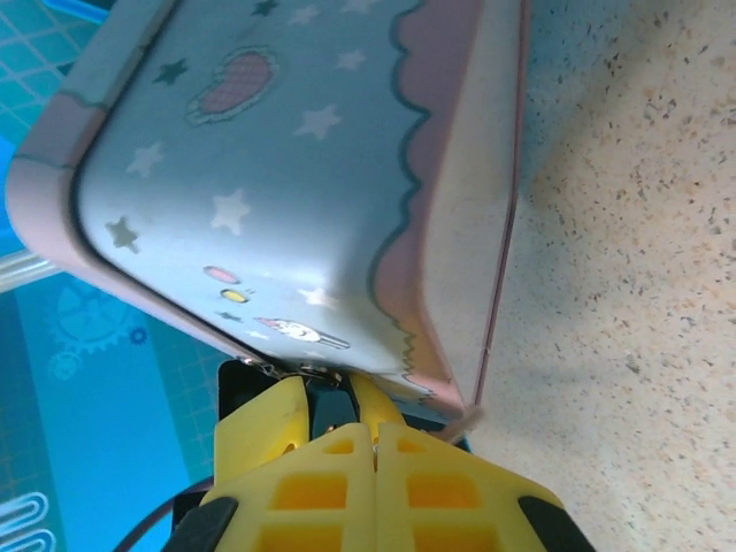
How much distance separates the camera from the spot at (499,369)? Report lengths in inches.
I'd say 14.9 inches.
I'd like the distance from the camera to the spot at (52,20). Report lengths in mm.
It's roughly 414 millimeters from the lens.
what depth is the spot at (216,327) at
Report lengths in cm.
Its depth is about 11.0 centimeters.
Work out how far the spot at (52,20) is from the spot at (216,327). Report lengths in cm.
About 47.2 centimeters, straight-line.
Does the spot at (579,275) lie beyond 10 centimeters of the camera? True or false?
True
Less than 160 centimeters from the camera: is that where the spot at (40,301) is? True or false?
True
